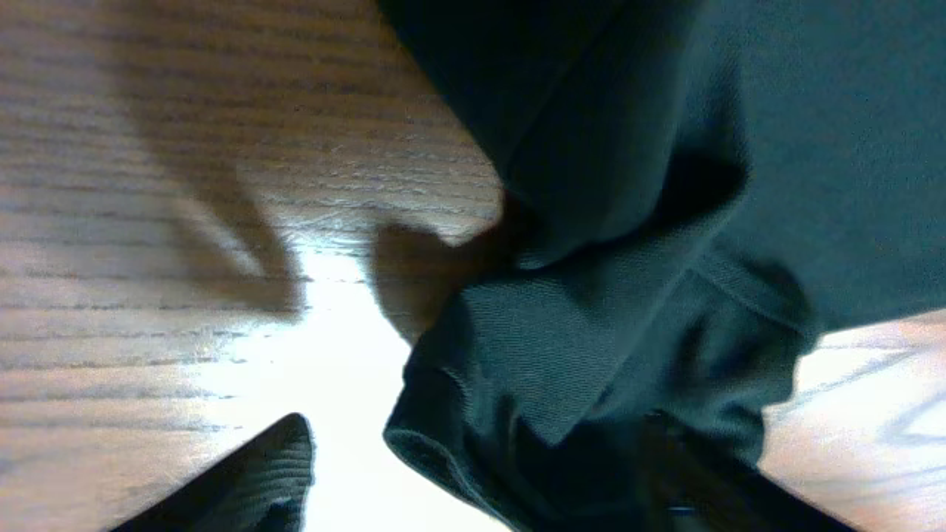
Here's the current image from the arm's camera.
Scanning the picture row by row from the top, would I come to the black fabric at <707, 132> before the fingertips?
Yes.

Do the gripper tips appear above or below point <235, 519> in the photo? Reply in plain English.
In the photo, the gripper tips are above point <235, 519>.

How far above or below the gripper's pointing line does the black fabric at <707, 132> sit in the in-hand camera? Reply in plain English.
Target offset 2.0 inches up.

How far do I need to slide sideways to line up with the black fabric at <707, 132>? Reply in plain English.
Maybe 2.3 inches to the right.

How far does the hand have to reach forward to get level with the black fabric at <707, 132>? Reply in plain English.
The black fabric at <707, 132>: 2.0 inches.

